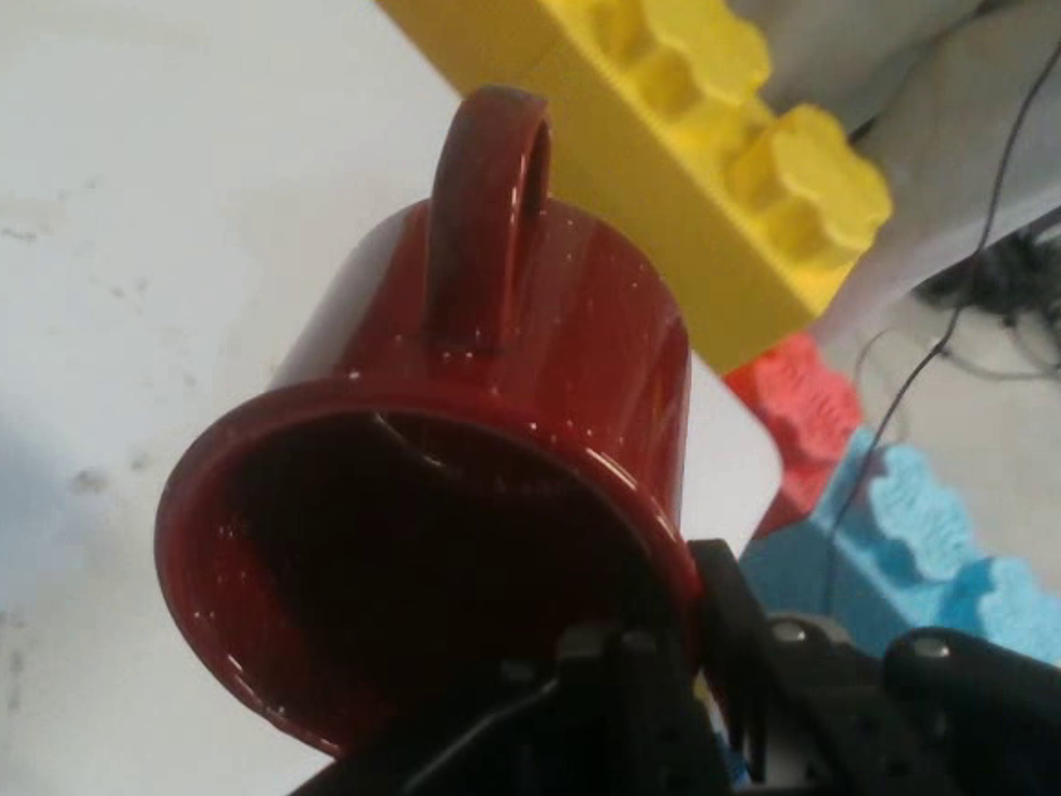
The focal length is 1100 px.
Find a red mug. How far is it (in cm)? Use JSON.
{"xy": [445, 491], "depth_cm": 23.5}
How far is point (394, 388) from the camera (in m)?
0.15
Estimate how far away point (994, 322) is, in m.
2.27
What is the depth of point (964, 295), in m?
2.16
